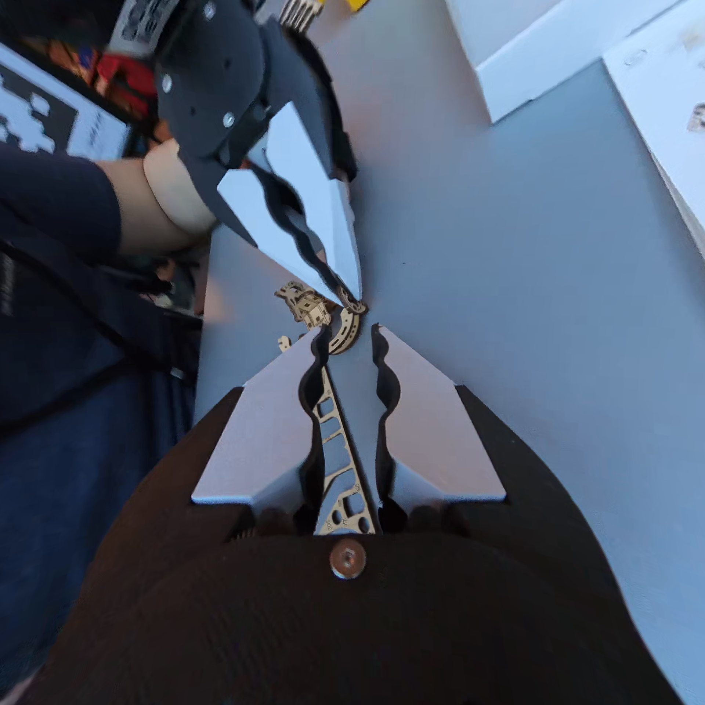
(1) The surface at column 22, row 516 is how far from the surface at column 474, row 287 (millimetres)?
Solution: 324 mm.
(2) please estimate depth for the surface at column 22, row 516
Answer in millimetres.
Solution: 200 mm.
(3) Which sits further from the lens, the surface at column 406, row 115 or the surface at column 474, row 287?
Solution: The surface at column 406, row 115.
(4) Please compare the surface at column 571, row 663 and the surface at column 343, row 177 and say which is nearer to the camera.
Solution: The surface at column 571, row 663.
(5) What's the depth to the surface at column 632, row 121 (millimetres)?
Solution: 125 mm.
